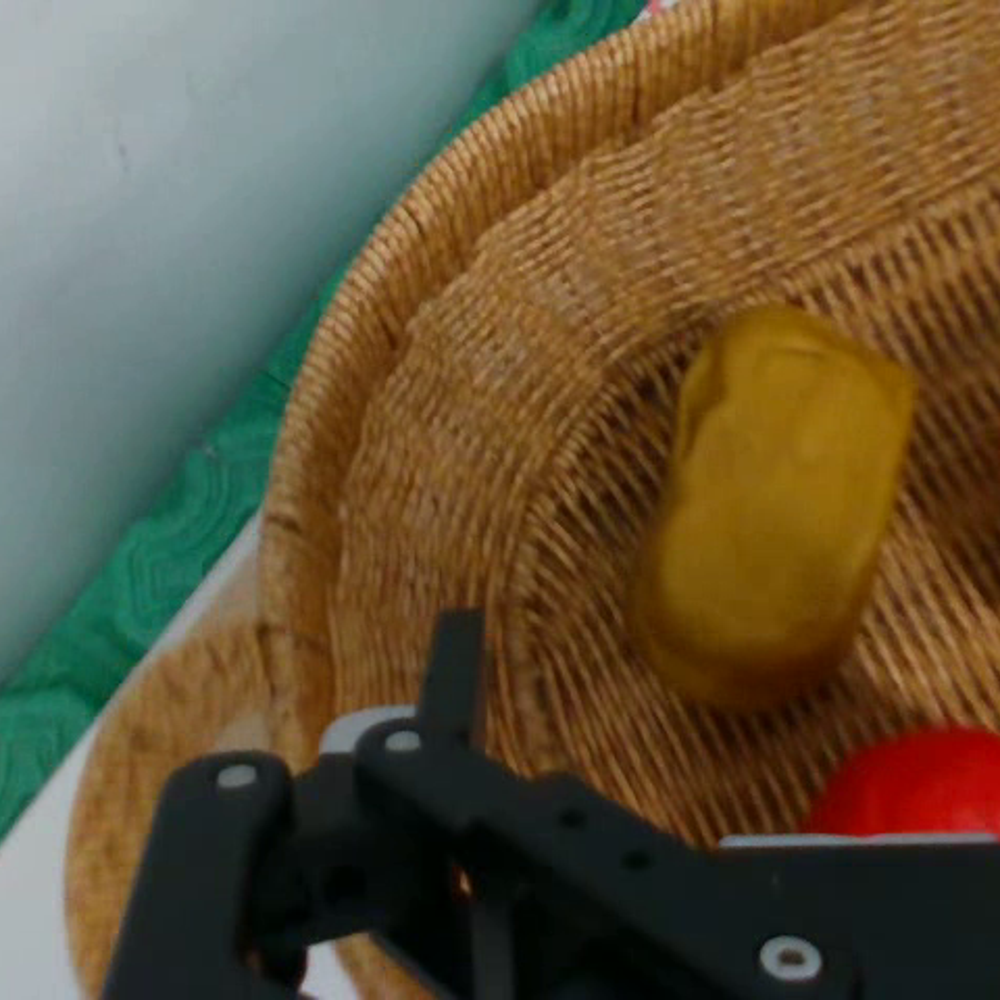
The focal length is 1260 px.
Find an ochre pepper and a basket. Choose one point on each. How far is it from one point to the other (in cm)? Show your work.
Ochre pepper: pixel (790, 442), depth ~ 27.1 cm
Basket: pixel (934, 176), depth ~ 33.0 cm
Gap in the image plane ~ 8.7 cm
Depth gap = 33.0 - 27.1 = 5.9 cm
Distance = sqrt(gap in the image plane**2 + depth gap**2) = sqrt(8.7**2 + 5.9**2) = 10.5 cm
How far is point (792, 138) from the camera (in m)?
0.317
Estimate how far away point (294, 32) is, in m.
0.508
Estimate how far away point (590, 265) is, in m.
0.315
